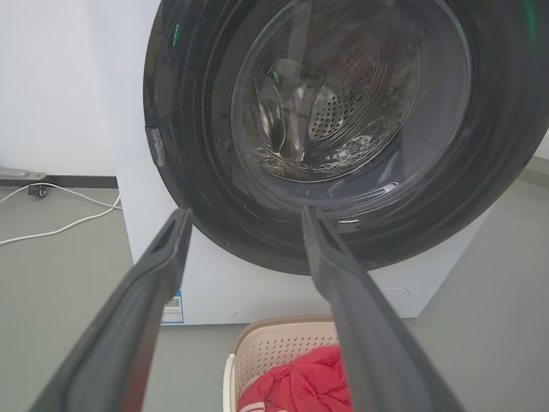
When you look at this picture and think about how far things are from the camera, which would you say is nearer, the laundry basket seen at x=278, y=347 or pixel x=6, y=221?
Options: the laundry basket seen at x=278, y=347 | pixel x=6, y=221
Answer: the laundry basket seen at x=278, y=347
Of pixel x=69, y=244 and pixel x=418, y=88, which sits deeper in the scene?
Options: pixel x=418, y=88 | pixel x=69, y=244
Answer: pixel x=69, y=244
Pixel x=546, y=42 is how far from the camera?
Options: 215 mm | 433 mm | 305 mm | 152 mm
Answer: 305 mm
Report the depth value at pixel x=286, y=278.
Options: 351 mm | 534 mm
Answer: 534 mm
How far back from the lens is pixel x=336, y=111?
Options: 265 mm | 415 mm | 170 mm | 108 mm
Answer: 415 mm
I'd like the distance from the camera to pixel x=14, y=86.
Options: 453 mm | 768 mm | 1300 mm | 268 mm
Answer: 768 mm
